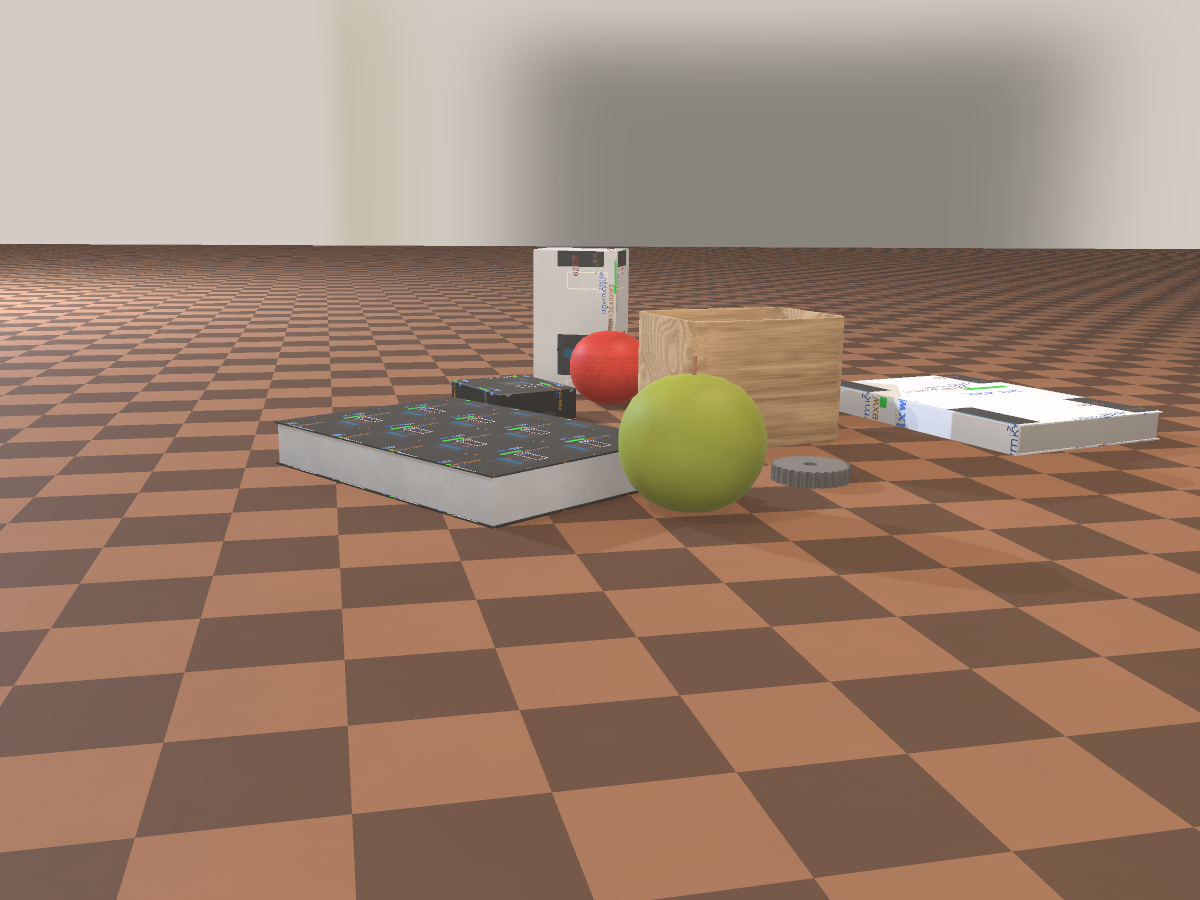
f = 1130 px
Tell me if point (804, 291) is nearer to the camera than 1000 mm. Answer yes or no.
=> No
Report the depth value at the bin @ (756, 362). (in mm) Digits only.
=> 770
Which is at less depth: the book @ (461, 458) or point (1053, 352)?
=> book @ (461, 458)
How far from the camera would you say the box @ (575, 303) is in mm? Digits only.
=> 990
